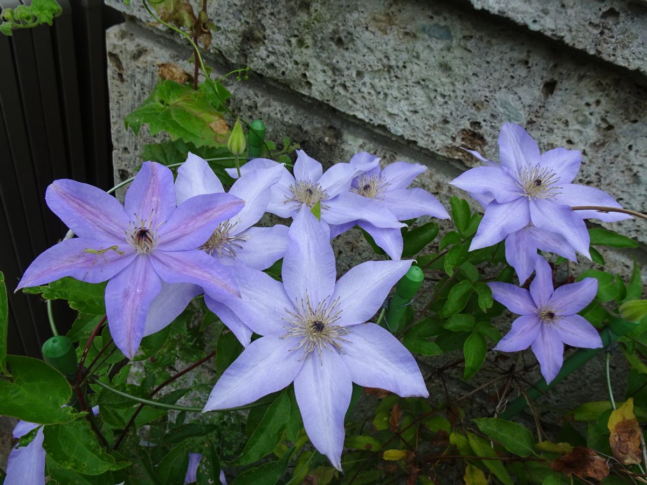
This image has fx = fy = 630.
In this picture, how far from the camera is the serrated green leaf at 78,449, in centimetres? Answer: Roughly 36.2 centimeters
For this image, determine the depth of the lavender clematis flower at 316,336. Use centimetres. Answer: Roughly 36.8 centimeters
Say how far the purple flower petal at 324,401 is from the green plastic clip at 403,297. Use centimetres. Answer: Roughly 7.6 centimeters
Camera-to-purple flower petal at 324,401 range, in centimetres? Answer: Roughly 35.0 centimeters
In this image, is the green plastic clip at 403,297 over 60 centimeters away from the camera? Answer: No
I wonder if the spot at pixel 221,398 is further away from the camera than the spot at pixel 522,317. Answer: No
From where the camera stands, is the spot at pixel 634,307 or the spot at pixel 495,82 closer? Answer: The spot at pixel 634,307
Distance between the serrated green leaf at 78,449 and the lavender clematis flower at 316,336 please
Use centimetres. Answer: Roughly 15.2 centimeters
